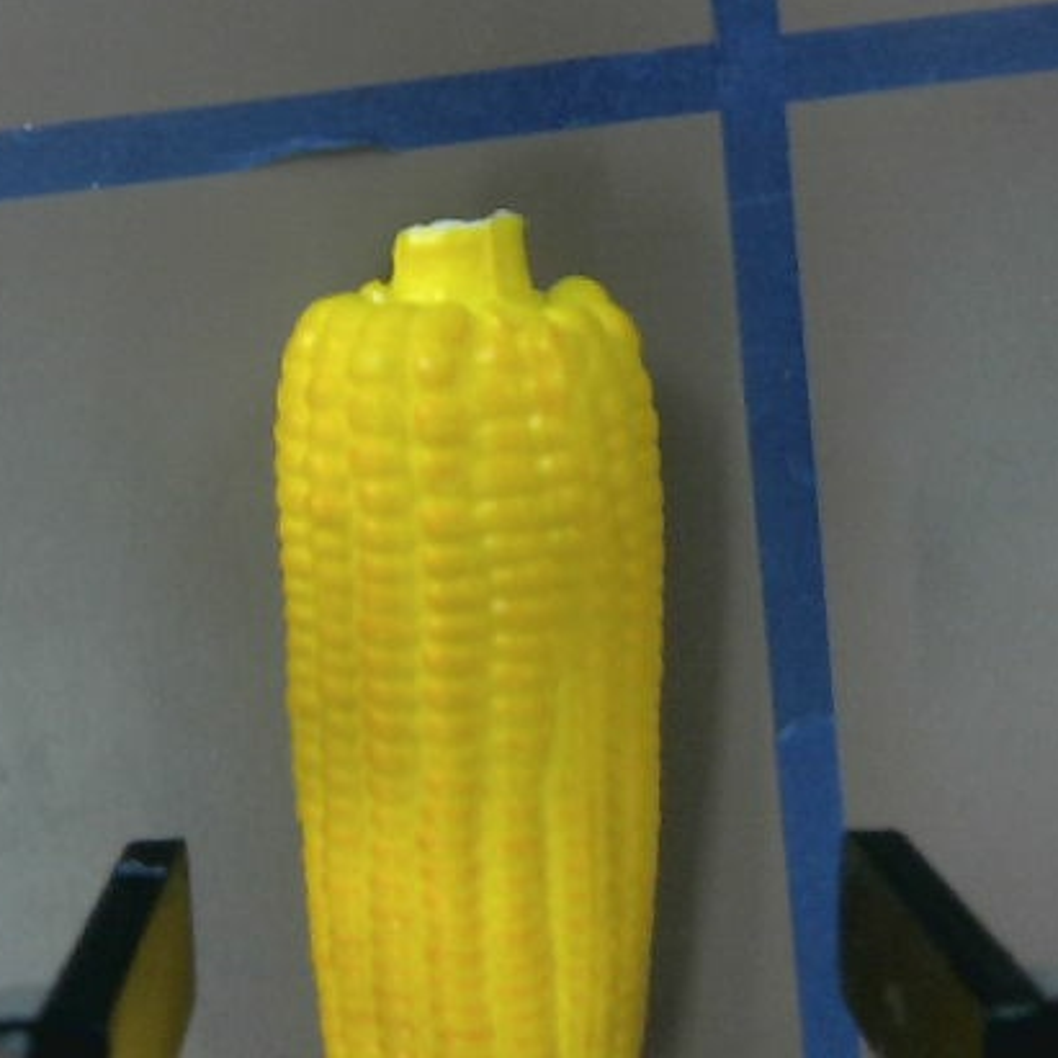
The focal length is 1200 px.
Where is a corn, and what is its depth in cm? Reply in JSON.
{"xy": [469, 454], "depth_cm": 14.0}
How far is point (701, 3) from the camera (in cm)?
17.5
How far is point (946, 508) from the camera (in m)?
0.19
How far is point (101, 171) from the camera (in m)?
0.18
